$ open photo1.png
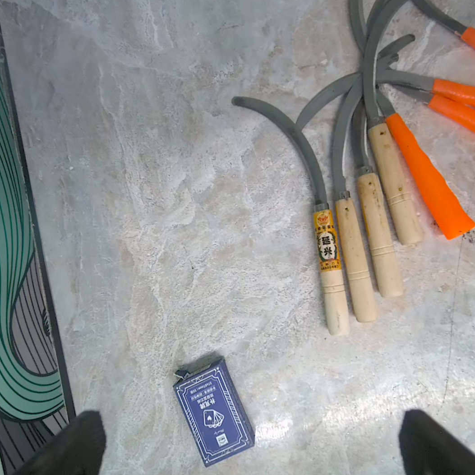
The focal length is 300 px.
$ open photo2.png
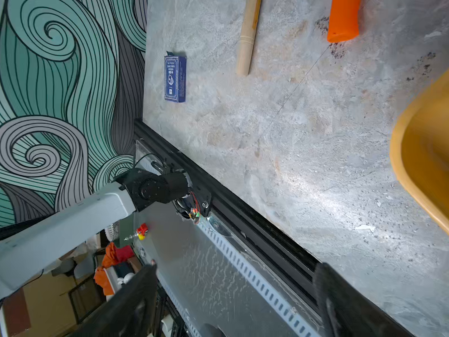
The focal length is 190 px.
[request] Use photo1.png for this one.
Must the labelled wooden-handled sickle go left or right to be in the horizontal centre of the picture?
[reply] left
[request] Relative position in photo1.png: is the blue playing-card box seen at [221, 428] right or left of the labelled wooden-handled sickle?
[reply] left
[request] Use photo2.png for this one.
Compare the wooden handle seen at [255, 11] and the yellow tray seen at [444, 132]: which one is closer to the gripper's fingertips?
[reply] yellow tray
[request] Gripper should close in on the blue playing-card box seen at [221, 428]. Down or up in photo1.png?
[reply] down
